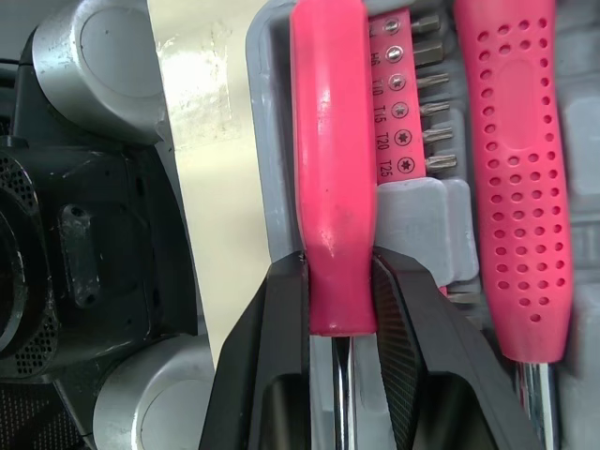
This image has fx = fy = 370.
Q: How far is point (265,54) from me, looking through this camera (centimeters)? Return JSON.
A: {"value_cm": 10.9}
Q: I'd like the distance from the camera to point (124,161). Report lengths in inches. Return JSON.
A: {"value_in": 9.9}
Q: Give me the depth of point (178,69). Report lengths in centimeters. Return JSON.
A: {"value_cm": 14.8}
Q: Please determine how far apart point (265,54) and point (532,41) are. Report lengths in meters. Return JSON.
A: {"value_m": 0.071}
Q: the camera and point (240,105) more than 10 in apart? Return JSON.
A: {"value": false}
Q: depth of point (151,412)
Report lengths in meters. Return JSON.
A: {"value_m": 0.234}
